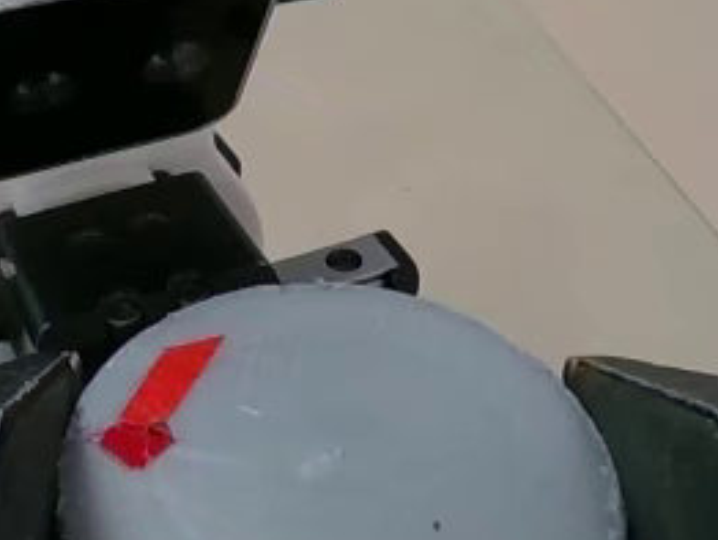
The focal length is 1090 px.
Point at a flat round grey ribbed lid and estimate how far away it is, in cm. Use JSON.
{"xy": [338, 511], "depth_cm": 8.3}
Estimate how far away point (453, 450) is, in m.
0.089
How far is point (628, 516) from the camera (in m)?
0.091
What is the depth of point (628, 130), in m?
0.479
